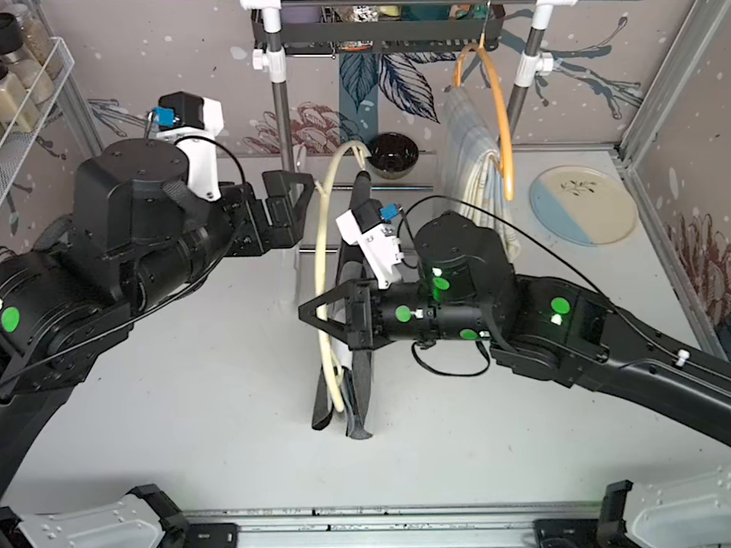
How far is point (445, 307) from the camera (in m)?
0.51
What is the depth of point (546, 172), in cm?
118.8
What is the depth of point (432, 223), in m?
0.49
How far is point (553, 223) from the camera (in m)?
1.10
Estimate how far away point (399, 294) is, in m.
0.54
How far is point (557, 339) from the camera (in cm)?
44.7
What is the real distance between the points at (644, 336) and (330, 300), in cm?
28.4
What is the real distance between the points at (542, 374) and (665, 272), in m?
0.75
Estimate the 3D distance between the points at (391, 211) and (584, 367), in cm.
22.6
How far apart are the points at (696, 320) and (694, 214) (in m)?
0.20
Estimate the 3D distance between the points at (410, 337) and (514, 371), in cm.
10.0
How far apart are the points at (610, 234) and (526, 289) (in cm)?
66.4
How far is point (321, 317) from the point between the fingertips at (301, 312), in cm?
2.4
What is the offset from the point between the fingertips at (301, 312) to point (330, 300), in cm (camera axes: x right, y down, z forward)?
3.2, -1.8, -2.9
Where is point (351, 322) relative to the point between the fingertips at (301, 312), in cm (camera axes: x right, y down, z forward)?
5.2, 0.0, -4.8
